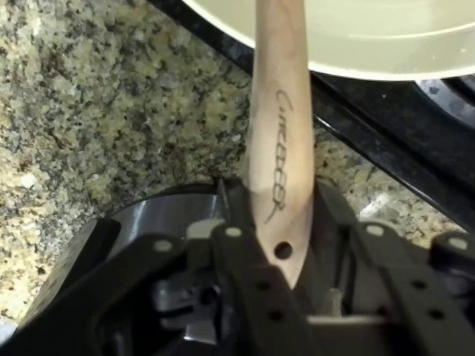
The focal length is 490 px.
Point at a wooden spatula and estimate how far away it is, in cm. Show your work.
Location: (278, 174)
Opposite edges: (251, 105), (310, 105)
Size in the image = 310 - 251 = 59 px
Real size ~ 2.0 cm
Distance from the camera = focal length * real size / size in the image = 490 * 2.0 / 59 = 16.6 cm
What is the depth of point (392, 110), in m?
0.299
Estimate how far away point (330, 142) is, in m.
0.373
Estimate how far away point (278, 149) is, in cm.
16.0
